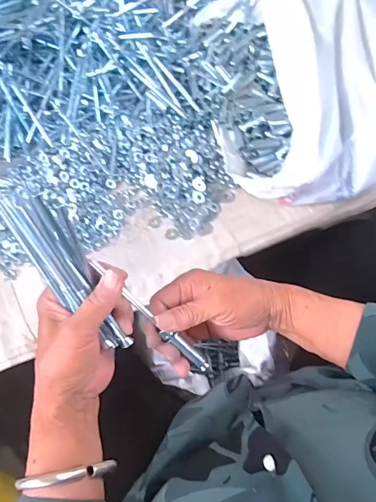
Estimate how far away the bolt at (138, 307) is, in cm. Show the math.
Edge pixels: (97, 261), (209, 374)
Real size ≈ 14.0 cm
Size in the image = √((209 - 97)² + (374 - 261)²) = 159 px
Focal length ≈ 380 px
Depth = focal length × real size / size in the image = 380 × 14.0 / 159 = 33.5 cm
